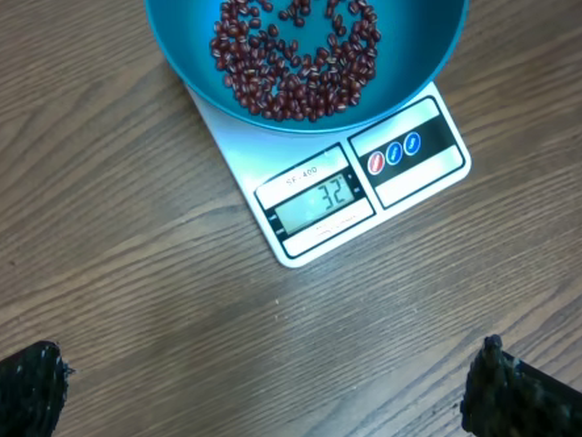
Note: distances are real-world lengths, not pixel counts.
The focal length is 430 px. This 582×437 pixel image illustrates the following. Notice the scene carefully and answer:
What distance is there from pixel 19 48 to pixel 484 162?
1.172 ft

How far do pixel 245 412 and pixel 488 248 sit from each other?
0.208m

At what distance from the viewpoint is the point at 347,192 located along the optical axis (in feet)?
0.962

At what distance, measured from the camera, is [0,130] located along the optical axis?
0.303 meters

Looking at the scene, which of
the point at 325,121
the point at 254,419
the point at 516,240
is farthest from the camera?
the point at 516,240

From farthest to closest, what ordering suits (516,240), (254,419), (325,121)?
(516,240) → (254,419) → (325,121)

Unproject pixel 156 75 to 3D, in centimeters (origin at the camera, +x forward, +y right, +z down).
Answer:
(31.2, -10.0, -10.6)

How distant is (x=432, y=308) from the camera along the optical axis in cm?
30.7

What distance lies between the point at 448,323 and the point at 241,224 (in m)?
0.163

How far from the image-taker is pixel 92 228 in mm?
300

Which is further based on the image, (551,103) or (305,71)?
(551,103)

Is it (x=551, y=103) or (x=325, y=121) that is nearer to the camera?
(x=325, y=121)

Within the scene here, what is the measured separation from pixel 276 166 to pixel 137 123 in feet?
0.362

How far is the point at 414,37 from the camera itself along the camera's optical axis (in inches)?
10.39

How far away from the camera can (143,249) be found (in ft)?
0.984

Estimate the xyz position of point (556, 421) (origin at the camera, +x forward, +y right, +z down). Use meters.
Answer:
(0.072, 0.044, 0.034)

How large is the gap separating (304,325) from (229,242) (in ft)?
0.258

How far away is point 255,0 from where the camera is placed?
0.909ft

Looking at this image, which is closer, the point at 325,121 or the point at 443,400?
the point at 325,121

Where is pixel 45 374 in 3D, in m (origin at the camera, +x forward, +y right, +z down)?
(0.087, -0.051, 0.033)

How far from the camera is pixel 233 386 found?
0.295 metres

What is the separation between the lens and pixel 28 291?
0.963 feet

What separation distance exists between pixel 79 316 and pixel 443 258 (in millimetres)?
262
